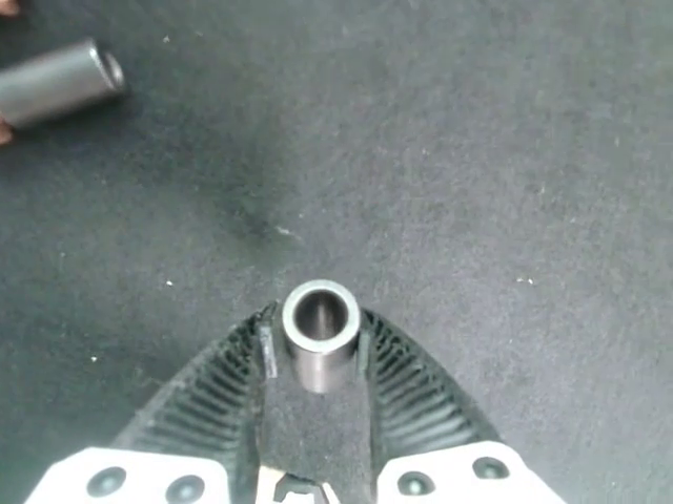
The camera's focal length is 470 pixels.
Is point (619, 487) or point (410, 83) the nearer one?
point (410, 83)
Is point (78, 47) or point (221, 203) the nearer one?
point (78, 47)
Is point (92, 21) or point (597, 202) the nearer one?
point (92, 21)
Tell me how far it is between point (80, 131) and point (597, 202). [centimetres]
18.3
